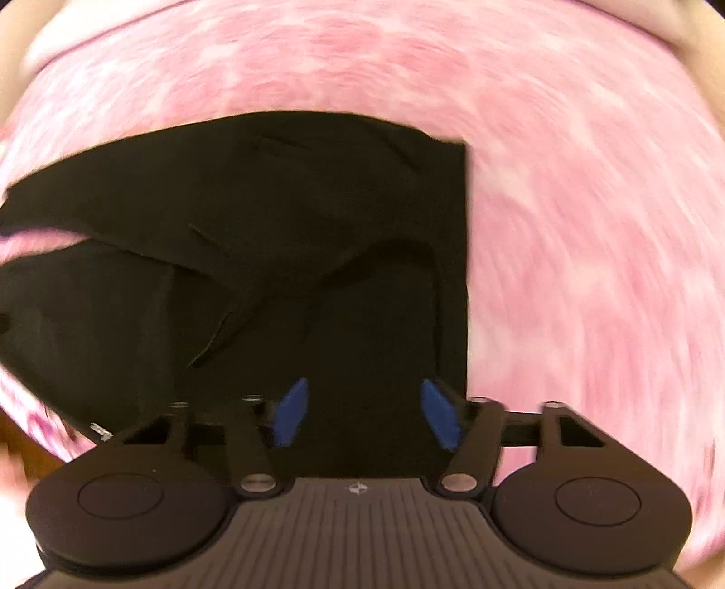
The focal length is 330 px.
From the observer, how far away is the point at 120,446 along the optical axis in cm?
6.2

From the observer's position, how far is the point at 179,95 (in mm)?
365

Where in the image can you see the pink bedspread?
[589, 226]

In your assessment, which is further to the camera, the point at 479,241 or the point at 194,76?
the point at 194,76

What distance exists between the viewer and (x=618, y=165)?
290mm

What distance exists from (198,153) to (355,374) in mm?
290

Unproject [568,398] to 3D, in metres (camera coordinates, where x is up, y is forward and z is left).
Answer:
(-0.074, 0.251, -0.183)

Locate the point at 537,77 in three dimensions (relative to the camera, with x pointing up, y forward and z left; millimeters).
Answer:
(306, 318, -232)

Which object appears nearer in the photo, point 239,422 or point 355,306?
point 239,422

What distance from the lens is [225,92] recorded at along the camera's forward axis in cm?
35.3

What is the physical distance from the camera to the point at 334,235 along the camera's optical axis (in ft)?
0.904

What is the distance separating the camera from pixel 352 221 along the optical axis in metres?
0.277

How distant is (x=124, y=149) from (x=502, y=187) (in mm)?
452

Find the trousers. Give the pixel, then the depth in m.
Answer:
[316,236], 0.277 m

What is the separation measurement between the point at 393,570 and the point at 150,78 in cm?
65.2

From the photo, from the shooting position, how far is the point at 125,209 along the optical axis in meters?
0.311

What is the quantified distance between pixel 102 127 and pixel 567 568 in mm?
668

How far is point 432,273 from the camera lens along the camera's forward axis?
262mm

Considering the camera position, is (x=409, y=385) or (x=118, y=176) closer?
(x=409, y=385)
